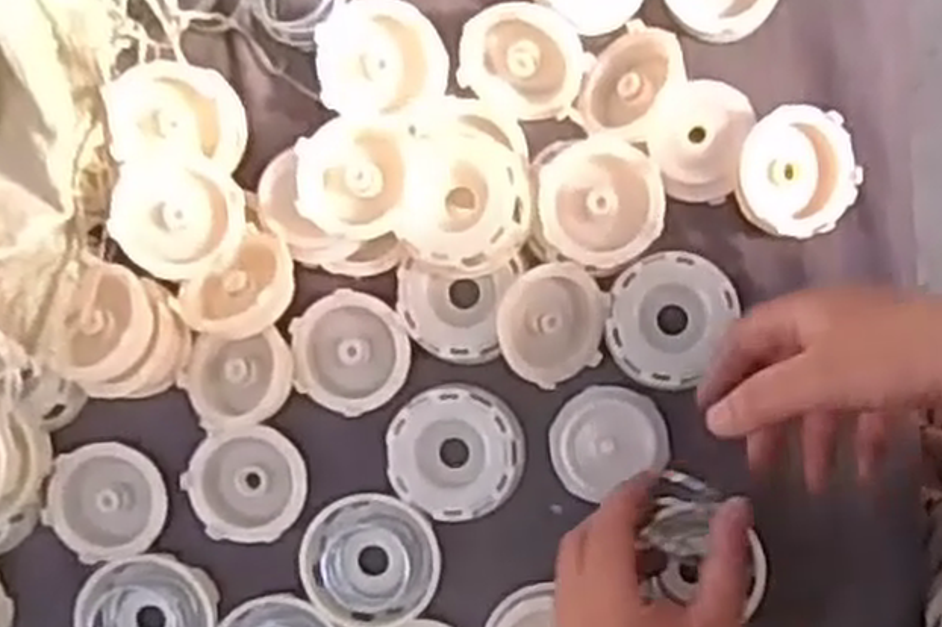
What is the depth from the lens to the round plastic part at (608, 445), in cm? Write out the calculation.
Edges: (548, 443), (670, 443)
Real size parallel to the image plane ≈ 5.5 cm
Size in pixels = 670 - 548 = 122 px
Focal length ≈ 1170 px
Distance = focal length · real size / size in pixels = 1170 · 5.5 / 122 = 52.7 cm
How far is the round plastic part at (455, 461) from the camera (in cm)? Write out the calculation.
Edges: (454, 383), (454, 523)
Real size parallel to the image plane ≈ 6.3 cm
Size in pixels = 523 - 383 = 140 px
Distance = focal length · real size / size in pixels = 1170 · 6.3 / 140 = 52.6 cm
